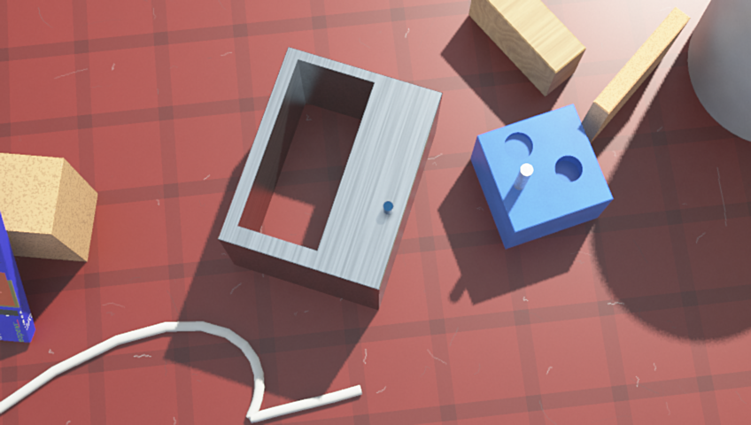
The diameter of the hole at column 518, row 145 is 0.017 metres.
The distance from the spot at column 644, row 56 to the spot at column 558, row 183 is 0.090 metres.
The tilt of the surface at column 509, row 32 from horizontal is 89 deg.
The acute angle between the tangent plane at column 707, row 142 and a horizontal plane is 0 deg.
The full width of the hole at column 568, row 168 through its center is 0.016 metres.
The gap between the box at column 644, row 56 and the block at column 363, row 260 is 0.087 metres.
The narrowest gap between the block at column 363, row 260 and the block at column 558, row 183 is 0.026 metres.
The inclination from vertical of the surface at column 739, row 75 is 1 deg.
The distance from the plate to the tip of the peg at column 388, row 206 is 0.007 metres.
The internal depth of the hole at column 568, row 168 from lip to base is 0.011 metres.
